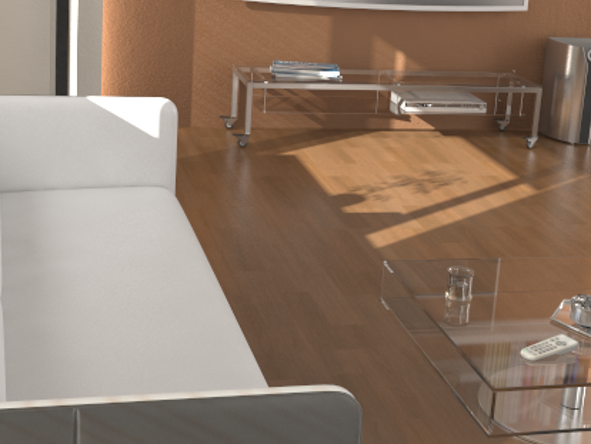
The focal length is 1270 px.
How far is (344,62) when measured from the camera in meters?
6.66

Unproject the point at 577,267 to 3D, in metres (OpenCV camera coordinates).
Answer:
(0.87, 0.14, 3.85)

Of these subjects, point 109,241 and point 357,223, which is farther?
point 357,223

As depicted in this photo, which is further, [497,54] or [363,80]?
[497,54]

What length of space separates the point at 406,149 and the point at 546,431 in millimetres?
3465

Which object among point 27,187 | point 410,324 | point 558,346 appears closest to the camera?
point 558,346

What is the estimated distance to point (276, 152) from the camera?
6.18 meters

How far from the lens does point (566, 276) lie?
3.77 metres

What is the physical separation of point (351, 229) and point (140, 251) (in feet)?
5.55

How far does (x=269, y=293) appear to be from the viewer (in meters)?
4.34

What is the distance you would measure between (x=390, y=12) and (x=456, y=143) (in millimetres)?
776

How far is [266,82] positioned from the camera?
6168 millimetres

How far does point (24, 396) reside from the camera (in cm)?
266

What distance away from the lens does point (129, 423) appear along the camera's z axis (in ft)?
6.58

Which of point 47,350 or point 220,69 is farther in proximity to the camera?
point 220,69

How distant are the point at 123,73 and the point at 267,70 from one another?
0.72m

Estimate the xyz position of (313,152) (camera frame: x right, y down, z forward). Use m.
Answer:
(0.09, -0.34, 6.23)

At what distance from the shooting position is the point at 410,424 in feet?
11.3

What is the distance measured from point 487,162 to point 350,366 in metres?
2.68

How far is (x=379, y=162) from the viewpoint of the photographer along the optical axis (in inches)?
241

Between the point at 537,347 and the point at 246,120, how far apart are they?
3.22m

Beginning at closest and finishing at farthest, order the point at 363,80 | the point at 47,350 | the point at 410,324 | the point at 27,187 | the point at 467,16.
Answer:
the point at 47,350 → the point at 410,324 → the point at 27,187 → the point at 363,80 → the point at 467,16

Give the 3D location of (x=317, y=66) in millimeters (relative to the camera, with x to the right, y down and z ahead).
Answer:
(113, -786, 6373)
